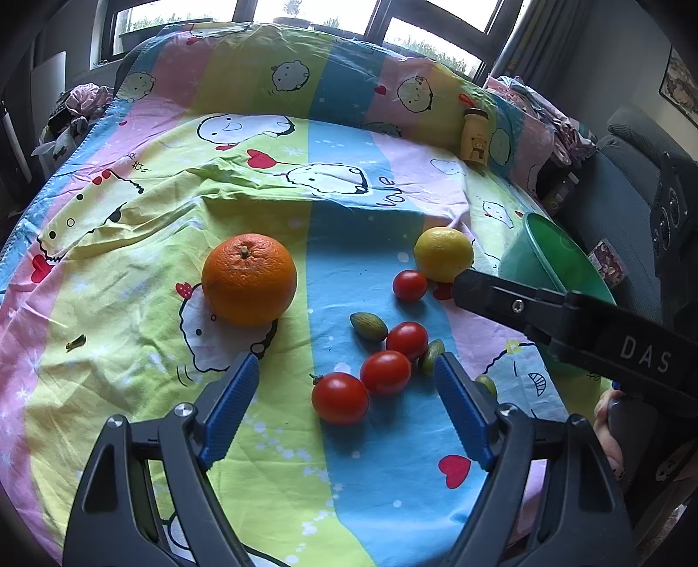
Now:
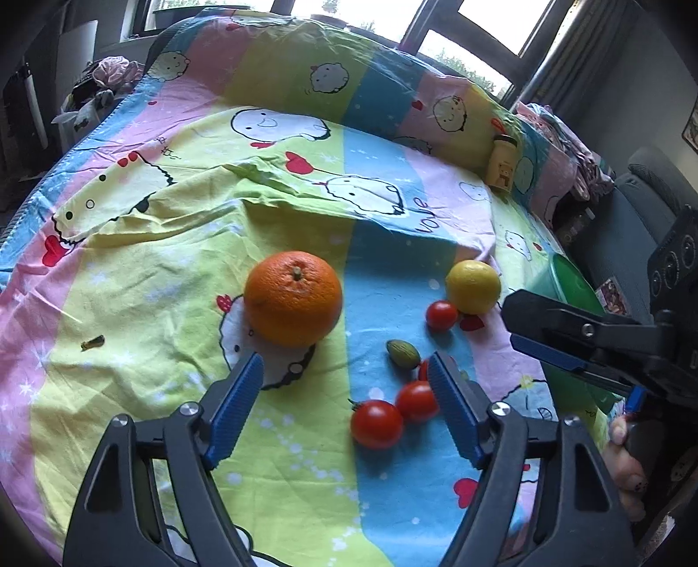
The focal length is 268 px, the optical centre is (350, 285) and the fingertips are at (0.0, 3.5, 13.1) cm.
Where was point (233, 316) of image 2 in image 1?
[194, 302]
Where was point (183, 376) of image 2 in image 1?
[145, 357]
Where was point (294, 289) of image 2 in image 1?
[242, 267]
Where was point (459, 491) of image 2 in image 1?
[446, 469]
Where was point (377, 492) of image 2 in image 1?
[350, 472]
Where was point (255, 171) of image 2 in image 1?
[217, 171]
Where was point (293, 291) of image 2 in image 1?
[241, 268]
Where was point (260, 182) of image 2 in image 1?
[222, 180]
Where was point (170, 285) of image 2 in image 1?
[139, 281]
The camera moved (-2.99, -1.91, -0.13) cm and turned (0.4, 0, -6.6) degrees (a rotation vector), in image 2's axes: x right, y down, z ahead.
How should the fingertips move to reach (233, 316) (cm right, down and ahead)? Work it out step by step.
Match in image 1: (194, 302)
Lens distortion: too large to triangulate
Estimated depth ≈ 15.7 cm
Right of the camera ≈ -7.4 cm
Down from the camera ≈ 2.0 cm
Offset = (right, down, depth) − fingertips = (-7.4, 2.0, 15.7) − (0.0, 3.5, 13.1) = (-7.4, -1.5, 2.6) cm
If I closed now, would that point be between the fingertips? no
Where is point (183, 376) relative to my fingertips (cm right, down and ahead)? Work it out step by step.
Match in image 1: (145, 357)
Lens distortion: too large to triangulate
Estimated depth ≈ 11.1 cm
Right of the camera ≈ -8.4 cm
Down from the camera ≈ 4.6 cm
Offset = (right, down, depth) − fingertips = (-8.4, 4.6, 11.1) − (0.0, 3.5, 13.1) = (-8.4, 1.1, -2.0) cm
If I closed now, would that point be between the fingertips? no
